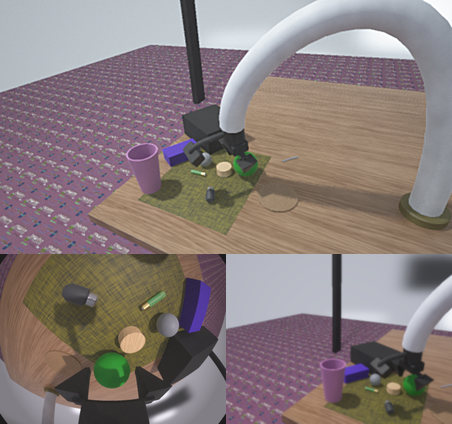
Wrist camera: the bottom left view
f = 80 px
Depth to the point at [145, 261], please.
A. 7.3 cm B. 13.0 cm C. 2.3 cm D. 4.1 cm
A

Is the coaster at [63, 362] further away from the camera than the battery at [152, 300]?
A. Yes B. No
A

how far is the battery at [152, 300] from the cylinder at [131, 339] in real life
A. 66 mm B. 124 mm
A

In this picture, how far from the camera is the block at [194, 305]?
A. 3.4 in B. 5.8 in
A

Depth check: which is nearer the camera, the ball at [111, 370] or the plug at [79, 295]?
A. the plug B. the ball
A

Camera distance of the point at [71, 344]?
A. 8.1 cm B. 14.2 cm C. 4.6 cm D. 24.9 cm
B

